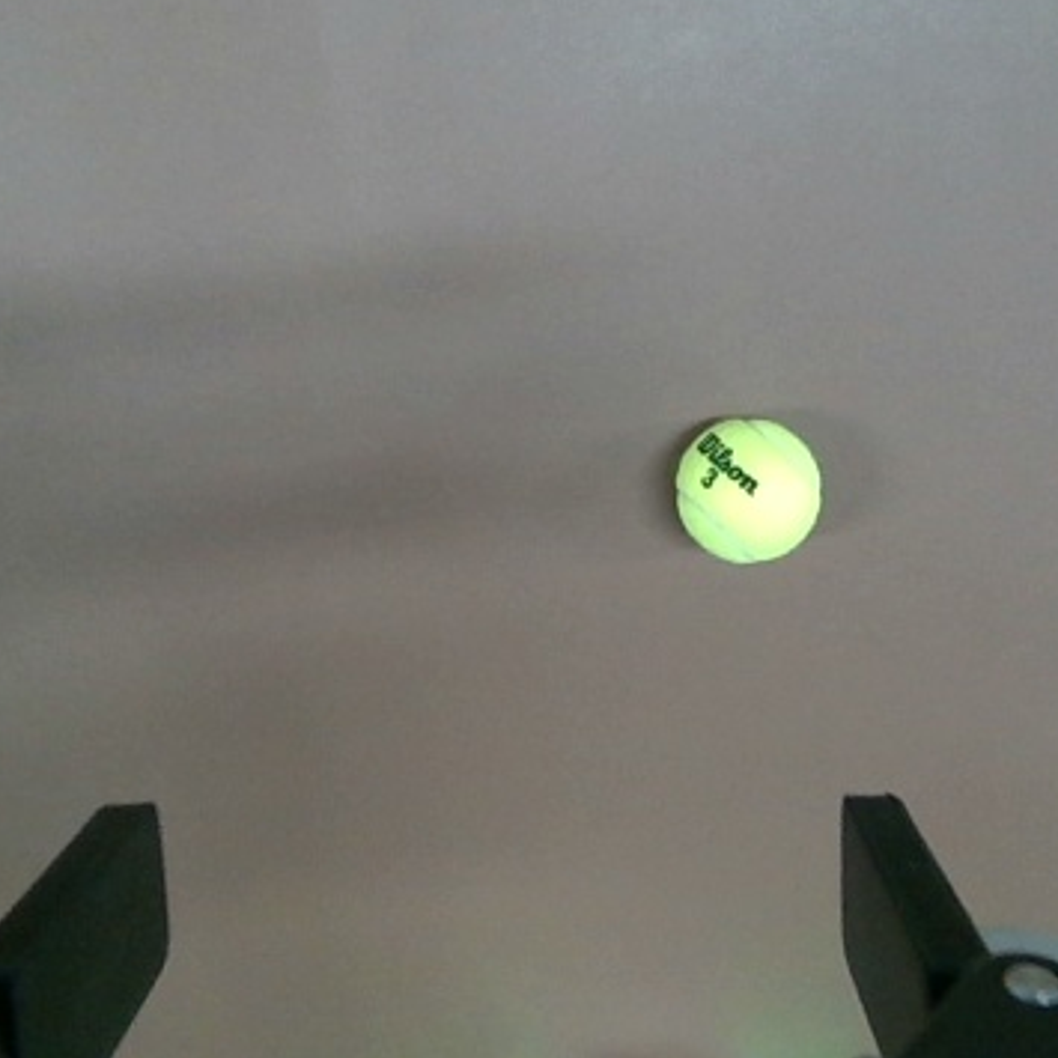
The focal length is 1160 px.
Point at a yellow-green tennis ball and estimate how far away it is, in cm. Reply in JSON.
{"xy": [746, 469], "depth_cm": 52.4}
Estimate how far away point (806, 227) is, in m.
0.552
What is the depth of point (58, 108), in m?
0.534
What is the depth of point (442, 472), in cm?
58.2
